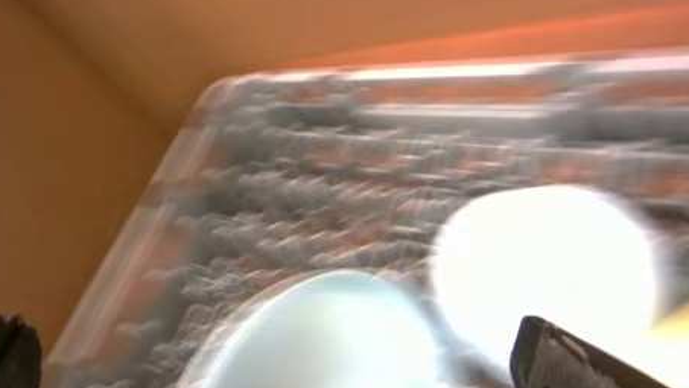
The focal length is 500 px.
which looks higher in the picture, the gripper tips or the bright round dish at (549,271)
In the picture, the bright round dish at (549,271) appears higher than the gripper tips.
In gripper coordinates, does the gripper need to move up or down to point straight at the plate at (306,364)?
To aim directly at the plate at (306,364), the end effector must shift, in its own frame, down.
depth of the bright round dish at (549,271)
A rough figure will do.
It's 26 centimeters away.
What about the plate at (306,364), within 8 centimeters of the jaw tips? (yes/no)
No
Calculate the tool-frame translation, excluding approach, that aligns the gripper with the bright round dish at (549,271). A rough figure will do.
In the tool frame, pointing the fingers straight at the bright round dish at (549,271) calls for a shift of 15 centimeters right and 9 centimeters down.
